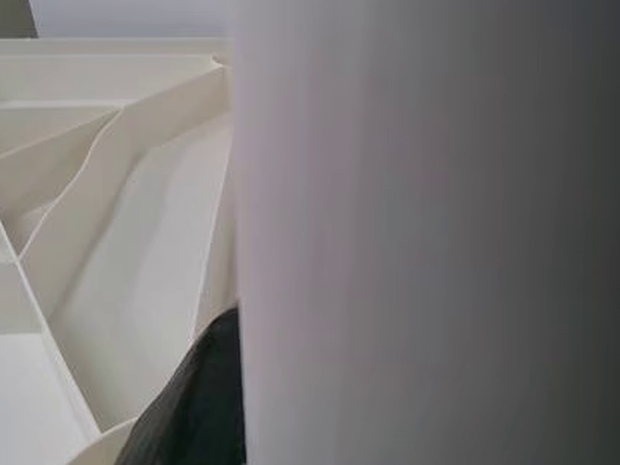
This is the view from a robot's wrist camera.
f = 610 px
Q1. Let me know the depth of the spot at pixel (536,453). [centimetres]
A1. Approximately 5.8 cm.

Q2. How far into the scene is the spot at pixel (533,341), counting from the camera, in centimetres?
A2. Approximately 5.4 cm.

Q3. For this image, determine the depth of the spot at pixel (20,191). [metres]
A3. Approximately 0.283 m.

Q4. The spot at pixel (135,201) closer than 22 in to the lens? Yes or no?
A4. Yes.

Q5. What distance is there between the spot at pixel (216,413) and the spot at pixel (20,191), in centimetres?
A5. Approximately 24.8 cm.

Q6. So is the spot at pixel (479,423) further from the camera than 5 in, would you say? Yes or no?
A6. No.

